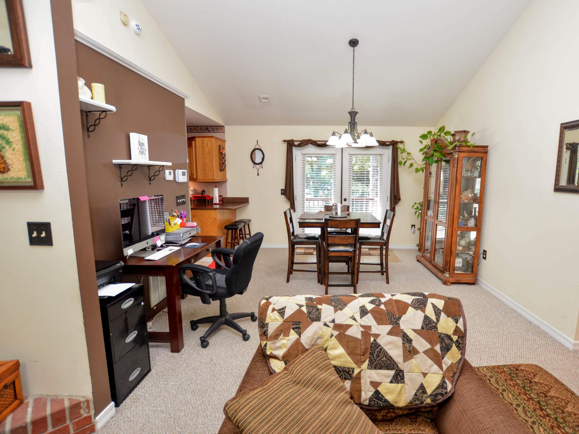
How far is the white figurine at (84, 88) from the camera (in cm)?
181.7
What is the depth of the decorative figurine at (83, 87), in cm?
181.7
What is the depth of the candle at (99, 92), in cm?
195.0
